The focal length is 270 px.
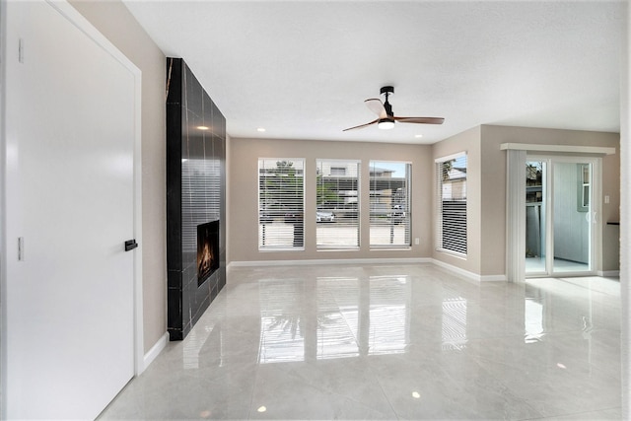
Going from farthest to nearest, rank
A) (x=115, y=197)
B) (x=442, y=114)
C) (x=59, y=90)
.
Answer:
(x=442, y=114) → (x=115, y=197) → (x=59, y=90)

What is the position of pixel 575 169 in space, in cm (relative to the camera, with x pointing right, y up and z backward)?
(479, 76, -496)

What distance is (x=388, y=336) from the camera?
264 centimetres

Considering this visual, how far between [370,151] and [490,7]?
408cm

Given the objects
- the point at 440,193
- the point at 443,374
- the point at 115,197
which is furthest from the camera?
the point at 440,193

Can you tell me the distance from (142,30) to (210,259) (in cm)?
262

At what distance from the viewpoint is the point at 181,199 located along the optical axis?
2.51 metres

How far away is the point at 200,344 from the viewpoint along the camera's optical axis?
248 centimetres

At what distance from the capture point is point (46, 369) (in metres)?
1.25

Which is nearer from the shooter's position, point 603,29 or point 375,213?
point 603,29

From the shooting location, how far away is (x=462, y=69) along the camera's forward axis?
2.64 m

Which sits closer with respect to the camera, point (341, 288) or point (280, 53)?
point (280, 53)

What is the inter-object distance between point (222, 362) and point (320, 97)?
3023mm

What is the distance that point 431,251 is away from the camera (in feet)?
20.0

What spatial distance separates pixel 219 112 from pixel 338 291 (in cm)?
312

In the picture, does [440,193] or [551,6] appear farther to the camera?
[440,193]

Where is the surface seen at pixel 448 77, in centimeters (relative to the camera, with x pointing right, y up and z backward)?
(139, 139, -282)

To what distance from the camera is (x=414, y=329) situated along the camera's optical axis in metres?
2.79

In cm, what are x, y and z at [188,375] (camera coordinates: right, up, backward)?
(-96, -125, -204)

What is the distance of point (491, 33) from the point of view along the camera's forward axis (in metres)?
2.07

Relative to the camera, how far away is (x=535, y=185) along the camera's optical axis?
4.83 metres

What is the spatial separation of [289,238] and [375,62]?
13.1ft

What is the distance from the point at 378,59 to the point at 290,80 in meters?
0.96
